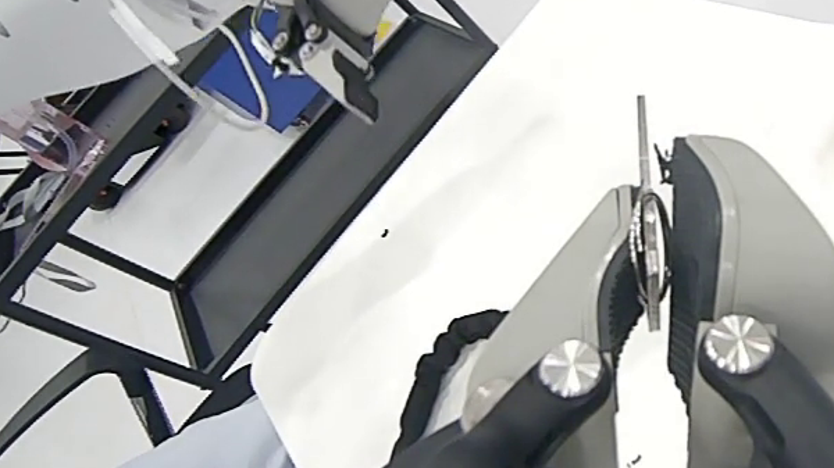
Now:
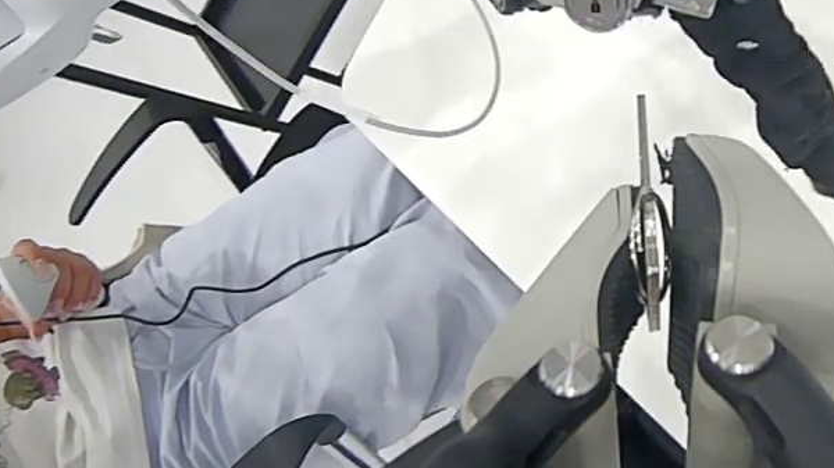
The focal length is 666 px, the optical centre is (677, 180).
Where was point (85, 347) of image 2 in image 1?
out of view
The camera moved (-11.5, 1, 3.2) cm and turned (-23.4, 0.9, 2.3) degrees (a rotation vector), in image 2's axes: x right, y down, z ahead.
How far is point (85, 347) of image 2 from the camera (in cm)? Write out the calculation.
In image 1: out of view, so can't triangulate
Estimated depth: about 70.6 cm
